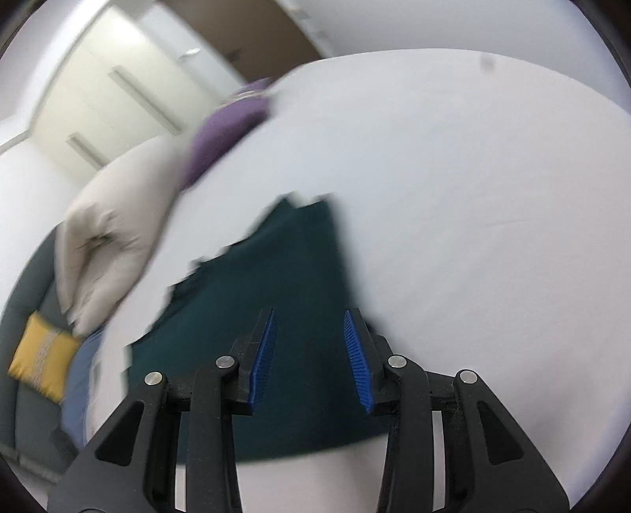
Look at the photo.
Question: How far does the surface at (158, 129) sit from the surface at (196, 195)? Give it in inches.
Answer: 73.3 inches.

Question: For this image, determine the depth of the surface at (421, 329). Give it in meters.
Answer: 0.138 meters.

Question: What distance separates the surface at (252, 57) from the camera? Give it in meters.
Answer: 1.830 meters.

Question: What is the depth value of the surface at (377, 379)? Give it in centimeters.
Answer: 7.0 centimeters.

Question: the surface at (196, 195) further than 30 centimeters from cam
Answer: Yes.

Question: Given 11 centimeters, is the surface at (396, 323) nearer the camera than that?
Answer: No.

